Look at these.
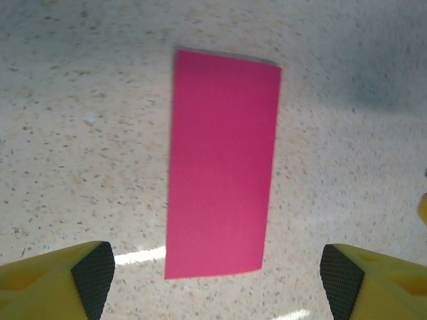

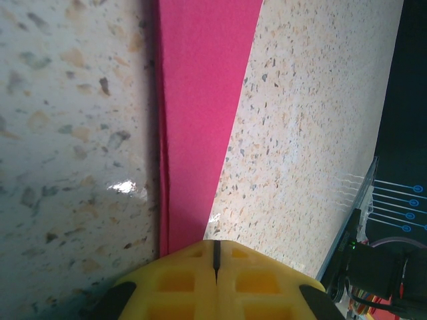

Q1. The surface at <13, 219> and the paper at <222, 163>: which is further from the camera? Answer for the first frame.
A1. I think the paper at <222, 163>.

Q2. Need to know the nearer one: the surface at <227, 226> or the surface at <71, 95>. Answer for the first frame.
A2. Closer: the surface at <71, 95>

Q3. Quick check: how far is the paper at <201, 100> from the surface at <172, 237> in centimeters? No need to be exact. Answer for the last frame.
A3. roughly 4 cm

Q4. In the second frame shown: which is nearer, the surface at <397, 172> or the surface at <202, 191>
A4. It's the surface at <202, 191>.

